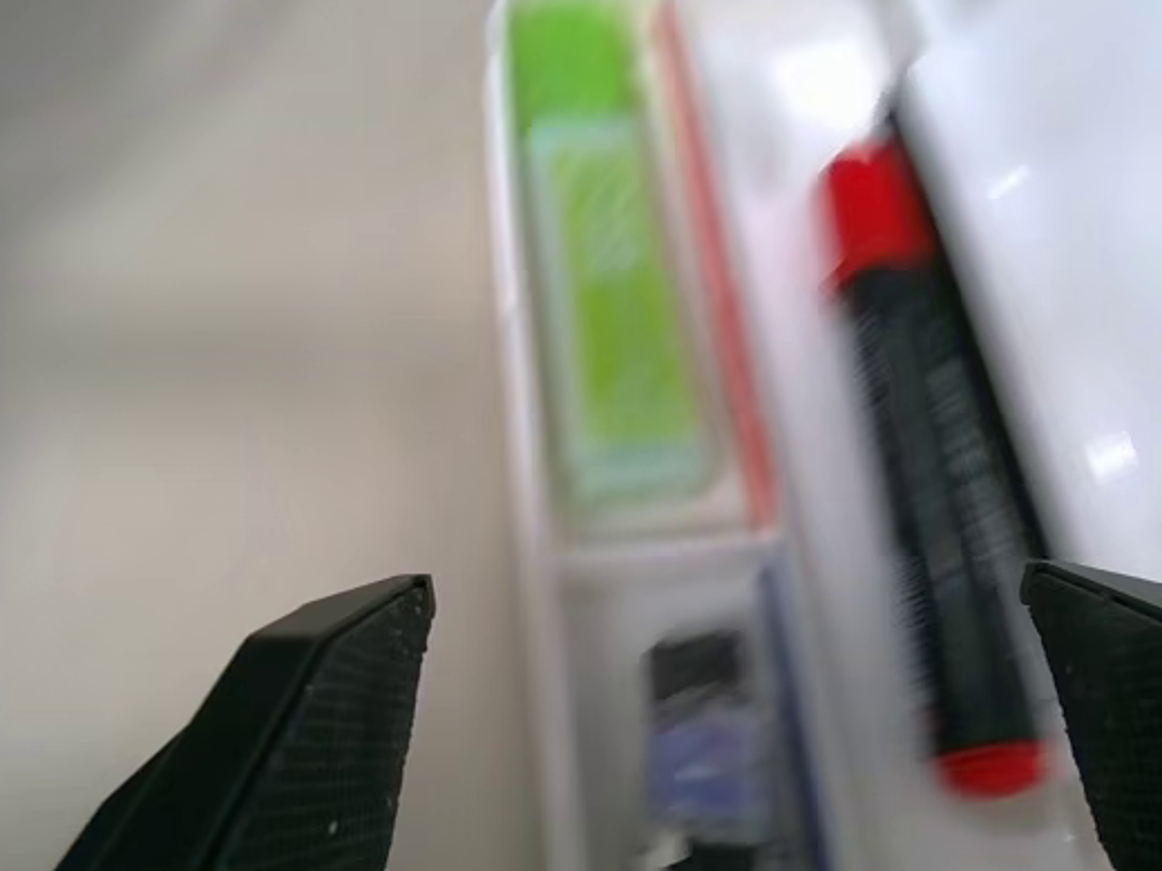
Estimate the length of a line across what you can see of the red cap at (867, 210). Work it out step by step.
Actual size ≈ 1.7 cm
Edge pixels: (831, 220), (916, 199)
Apparent size = √((916 − 831)² + (220 − 199)²) = 88 px
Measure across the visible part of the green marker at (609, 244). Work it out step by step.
Actual size ≈ 2.5 cm
Edge pixels: (536, 256), (661, 236)
Apparent size = √((661 − 536)² + (256 − 236)²) = 127 px
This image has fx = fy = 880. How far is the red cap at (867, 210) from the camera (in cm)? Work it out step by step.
Depth = focal length × actual size / apparent size = 880 × 1.7 / 88 = 17.0 cm
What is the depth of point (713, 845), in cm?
12.1
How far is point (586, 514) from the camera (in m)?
0.158
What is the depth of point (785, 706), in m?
0.142
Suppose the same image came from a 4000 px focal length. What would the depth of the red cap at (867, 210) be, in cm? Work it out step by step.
Depth = focal length × actual size / apparent size = 4000 × 1.7 / 88 = 77.3 cm
